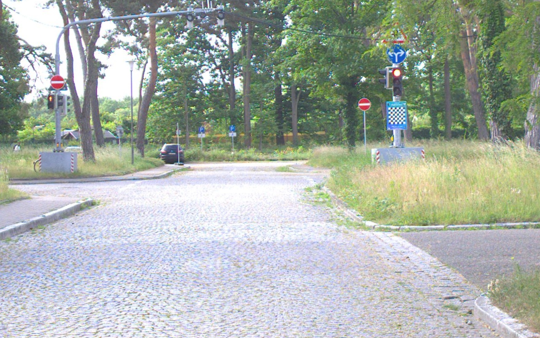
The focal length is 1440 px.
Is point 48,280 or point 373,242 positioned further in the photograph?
point 373,242

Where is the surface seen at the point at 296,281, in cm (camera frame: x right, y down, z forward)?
(28, 119, 1537)

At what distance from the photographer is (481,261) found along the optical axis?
17531mm

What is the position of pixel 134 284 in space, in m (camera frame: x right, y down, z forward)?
(-1.41, 1.20, 14.98)

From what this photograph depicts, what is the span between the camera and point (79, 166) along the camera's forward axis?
59.8 metres

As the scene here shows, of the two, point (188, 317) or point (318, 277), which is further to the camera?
point (318, 277)

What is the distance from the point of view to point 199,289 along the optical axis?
14453 mm

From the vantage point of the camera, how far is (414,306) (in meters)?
13.3

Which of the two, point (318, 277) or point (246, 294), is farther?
point (318, 277)

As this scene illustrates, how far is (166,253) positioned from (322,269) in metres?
3.14

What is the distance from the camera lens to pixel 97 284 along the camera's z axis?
1511 centimetres

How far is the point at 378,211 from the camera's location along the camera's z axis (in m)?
26.5

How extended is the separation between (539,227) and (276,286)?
9.64m

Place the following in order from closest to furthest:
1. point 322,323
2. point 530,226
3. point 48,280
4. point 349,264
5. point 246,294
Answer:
1. point 322,323
2. point 246,294
3. point 48,280
4. point 349,264
5. point 530,226

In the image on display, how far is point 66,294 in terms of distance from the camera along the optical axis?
567 inches

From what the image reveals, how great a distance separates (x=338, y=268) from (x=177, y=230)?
23.5 ft

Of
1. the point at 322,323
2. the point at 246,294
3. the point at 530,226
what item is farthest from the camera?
the point at 530,226

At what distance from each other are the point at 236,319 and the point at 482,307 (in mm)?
2619

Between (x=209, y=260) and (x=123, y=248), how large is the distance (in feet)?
9.29

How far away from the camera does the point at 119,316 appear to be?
12.4 m

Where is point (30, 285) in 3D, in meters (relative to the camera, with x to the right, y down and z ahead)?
(-2.56, 1.24, 15.37)

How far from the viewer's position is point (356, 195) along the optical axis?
109 feet

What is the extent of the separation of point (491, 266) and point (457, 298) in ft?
9.54
